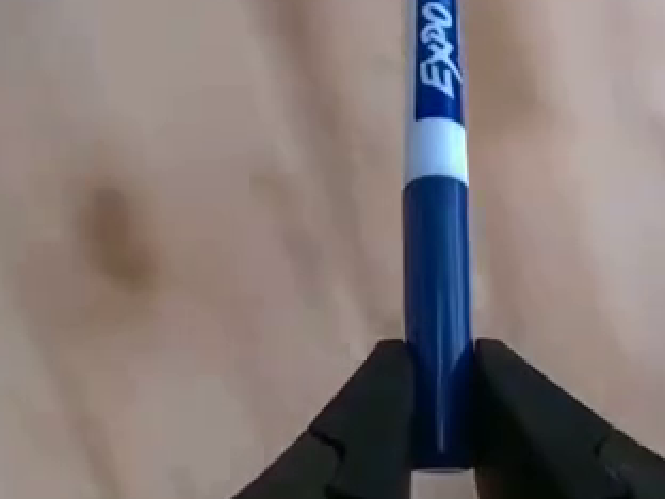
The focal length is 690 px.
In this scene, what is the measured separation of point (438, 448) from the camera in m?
0.091

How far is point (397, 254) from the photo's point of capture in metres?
0.223

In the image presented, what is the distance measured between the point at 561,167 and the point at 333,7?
3.65 inches

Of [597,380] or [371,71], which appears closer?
[371,71]

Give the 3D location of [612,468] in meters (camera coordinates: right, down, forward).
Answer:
(0.026, 0.021, 0.063)

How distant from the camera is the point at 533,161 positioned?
22.9cm

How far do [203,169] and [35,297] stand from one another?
6.1 centimetres

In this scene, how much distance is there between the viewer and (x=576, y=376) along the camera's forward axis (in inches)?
9.38

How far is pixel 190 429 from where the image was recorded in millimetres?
216

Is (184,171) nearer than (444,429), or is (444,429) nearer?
(444,429)

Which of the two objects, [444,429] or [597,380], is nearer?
[444,429]

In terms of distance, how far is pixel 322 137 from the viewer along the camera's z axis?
0.708 ft

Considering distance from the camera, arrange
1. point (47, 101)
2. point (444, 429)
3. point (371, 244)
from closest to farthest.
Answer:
point (444, 429) < point (47, 101) < point (371, 244)

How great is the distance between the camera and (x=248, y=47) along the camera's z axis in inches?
8.27

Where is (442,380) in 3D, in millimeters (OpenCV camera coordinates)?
(15, 18, 94)

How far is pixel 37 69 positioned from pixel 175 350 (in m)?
0.090

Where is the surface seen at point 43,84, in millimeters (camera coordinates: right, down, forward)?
(-81, -47, 201)

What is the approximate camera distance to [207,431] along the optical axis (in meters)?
0.217

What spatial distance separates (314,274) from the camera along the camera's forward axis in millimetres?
219

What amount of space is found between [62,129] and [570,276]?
0.169m

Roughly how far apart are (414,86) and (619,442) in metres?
0.068

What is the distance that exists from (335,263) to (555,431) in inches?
5.94

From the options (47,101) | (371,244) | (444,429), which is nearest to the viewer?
(444,429)
